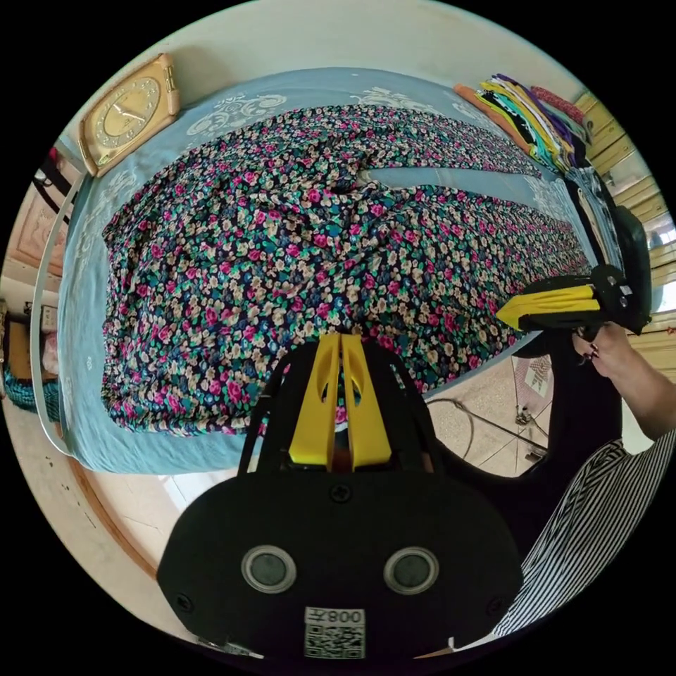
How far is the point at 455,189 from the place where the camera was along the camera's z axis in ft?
0.740

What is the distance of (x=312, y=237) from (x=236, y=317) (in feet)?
0.409

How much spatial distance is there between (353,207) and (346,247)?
5.0cm

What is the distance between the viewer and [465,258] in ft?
0.747

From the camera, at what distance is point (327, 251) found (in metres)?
0.214

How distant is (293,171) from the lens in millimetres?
210

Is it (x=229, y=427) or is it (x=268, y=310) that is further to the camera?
(x=268, y=310)

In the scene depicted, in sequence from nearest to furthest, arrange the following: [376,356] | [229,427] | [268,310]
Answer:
[376,356] → [229,427] → [268,310]

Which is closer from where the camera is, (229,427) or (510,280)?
(229,427)

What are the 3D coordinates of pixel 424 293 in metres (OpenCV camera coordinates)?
(0.100, -0.060, 0.219)

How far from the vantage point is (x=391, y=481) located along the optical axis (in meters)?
0.050

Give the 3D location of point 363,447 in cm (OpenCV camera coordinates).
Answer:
(0.8, 3.7, 6.5)

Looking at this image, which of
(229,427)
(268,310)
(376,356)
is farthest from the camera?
(268,310)

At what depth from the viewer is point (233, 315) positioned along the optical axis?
19.9 centimetres

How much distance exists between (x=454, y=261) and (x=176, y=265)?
36.1cm

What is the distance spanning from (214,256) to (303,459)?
0.806ft

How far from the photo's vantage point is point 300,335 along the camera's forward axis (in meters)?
0.205

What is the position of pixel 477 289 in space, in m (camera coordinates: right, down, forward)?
(0.185, -0.075, 0.226)

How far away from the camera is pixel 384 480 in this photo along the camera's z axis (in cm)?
5.0

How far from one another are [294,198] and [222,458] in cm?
32.0

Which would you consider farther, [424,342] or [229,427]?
[424,342]

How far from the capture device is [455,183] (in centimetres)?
24.1

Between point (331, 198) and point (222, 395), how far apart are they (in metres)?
0.249
